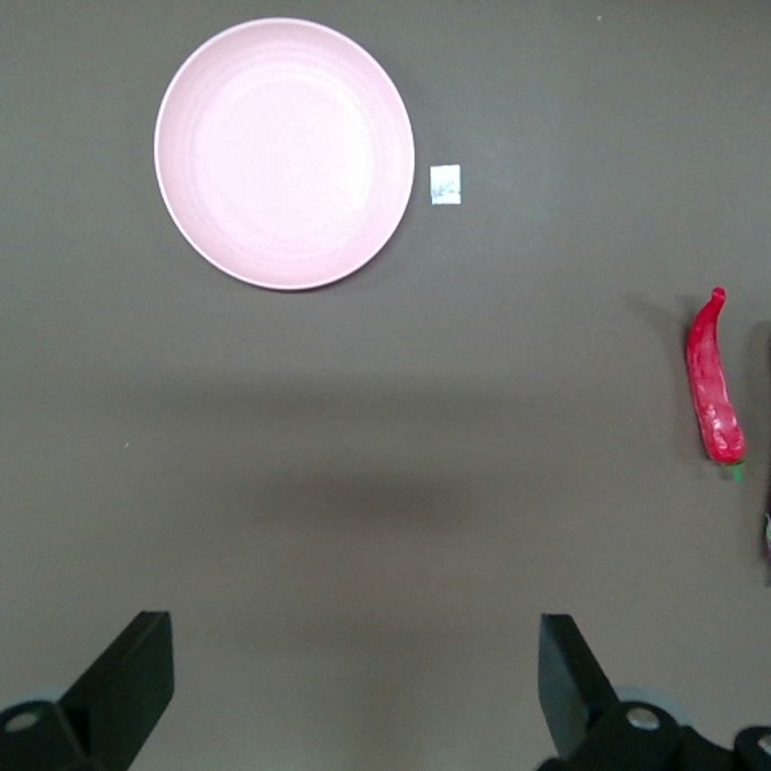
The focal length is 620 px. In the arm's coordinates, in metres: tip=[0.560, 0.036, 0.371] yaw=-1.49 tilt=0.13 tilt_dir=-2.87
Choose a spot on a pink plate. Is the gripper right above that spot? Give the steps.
Pink plate: at (286, 137)
Where the gripper would land: (373, 370)
Offset right in the picture ≈ -0.063 m
Offset up in the picture ≈ 0.190 m
Picture right, in the arm's axes = (cos(yaw), sin(yaw)) = (cos(-1.49), sin(-1.49)) = (0.081, -0.997)
Picture up, in the arm's axes = (-sin(yaw), cos(yaw)) = (0.997, 0.081)
Move = offset right × picture right + offset up × picture up = -0.063 × (0.081, -0.997) + 0.190 × (0.997, 0.081) = (0.184, 0.078) m
Goal = tip + move = (0.560, 0.036) + (0.184, 0.078) = (0.744, 0.114) m
Length of the move = √(0.184² + 0.078²) = 0.200 m
Lined up (within 0.02 m)? 0.200 ≥ 0.02, so no
